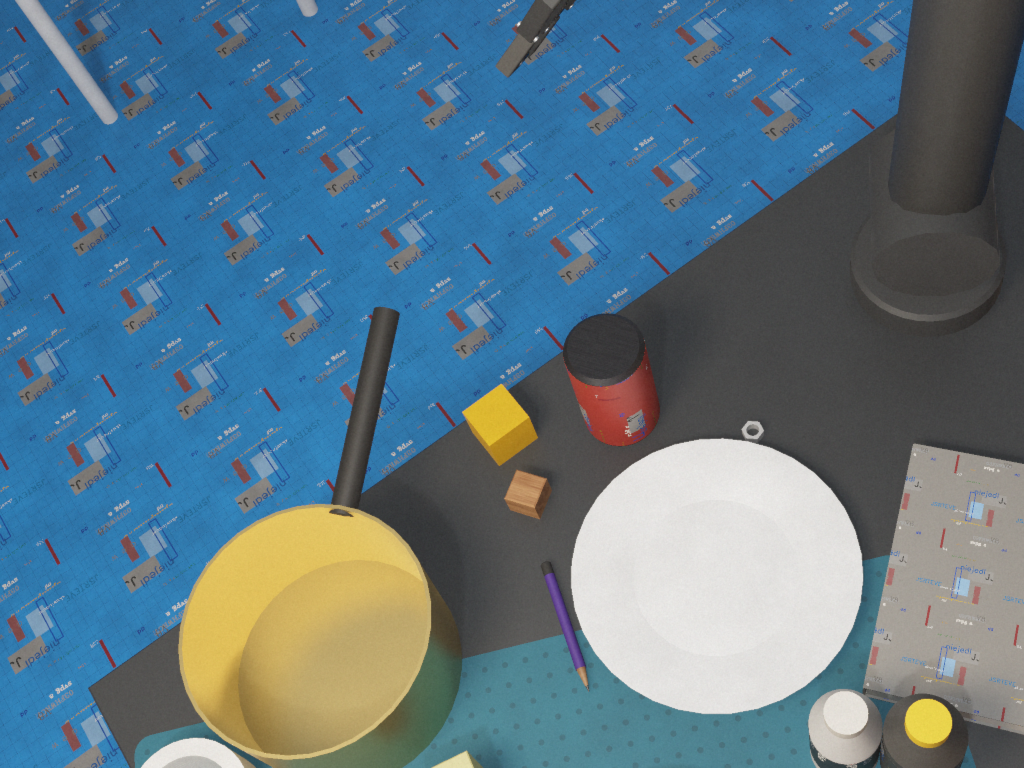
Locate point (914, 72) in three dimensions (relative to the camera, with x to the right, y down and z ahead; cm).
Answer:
(27.7, -21.5, 98.5)

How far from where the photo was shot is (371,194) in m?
2.211

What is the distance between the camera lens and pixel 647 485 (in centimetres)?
119.2

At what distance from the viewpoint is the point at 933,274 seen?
114.7 cm

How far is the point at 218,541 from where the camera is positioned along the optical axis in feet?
6.520

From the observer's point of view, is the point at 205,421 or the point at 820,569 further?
the point at 205,421

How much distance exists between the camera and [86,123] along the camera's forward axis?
7.862ft

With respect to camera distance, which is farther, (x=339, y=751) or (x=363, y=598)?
(x=363, y=598)

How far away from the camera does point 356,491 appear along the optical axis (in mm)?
1131

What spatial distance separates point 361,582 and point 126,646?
85.0 centimetres

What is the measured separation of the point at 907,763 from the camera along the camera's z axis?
980 millimetres

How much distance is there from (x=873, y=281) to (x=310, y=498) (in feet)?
3.293

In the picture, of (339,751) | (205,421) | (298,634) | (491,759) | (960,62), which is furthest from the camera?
(205,421)

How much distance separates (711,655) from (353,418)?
34.0 cm

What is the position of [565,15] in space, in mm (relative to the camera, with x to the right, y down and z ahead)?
(86, -592, 2299)

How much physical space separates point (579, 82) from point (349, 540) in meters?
1.231

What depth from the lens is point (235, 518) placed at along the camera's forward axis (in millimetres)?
1999
